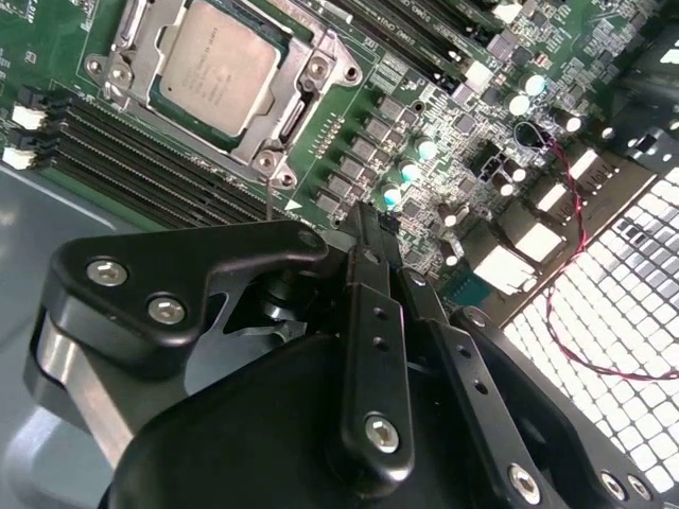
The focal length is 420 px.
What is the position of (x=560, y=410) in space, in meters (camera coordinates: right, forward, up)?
(0.049, 0.091, -0.035)

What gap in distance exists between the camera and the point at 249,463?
0.06 meters

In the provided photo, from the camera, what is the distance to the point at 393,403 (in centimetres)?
7.0

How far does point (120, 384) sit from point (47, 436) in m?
0.09

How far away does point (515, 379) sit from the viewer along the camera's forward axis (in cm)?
10.1

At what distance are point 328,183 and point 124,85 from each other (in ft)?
0.32

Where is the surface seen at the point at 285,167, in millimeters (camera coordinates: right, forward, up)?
(-24, 195, 40)

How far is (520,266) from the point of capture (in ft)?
0.61

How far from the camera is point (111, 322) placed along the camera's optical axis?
0.07 meters

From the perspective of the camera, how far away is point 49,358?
7.3cm

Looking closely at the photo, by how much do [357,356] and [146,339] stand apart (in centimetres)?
3.6

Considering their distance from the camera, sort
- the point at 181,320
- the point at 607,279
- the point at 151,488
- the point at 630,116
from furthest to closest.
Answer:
the point at 630,116 → the point at 607,279 → the point at 181,320 → the point at 151,488

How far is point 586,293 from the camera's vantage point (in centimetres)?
16.2

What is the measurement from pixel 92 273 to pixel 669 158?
194 millimetres

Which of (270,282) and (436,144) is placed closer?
(270,282)

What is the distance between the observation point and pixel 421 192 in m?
0.20

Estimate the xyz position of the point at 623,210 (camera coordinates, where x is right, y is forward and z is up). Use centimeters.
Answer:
(11.3, 16.5, 1.7)

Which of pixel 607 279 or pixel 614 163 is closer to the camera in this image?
pixel 607 279

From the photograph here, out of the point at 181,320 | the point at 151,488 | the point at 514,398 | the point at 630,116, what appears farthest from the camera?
the point at 630,116

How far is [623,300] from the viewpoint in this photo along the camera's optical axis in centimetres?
14.7

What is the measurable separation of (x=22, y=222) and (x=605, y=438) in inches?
8.63

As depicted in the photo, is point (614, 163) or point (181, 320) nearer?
point (181, 320)

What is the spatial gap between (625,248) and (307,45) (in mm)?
146
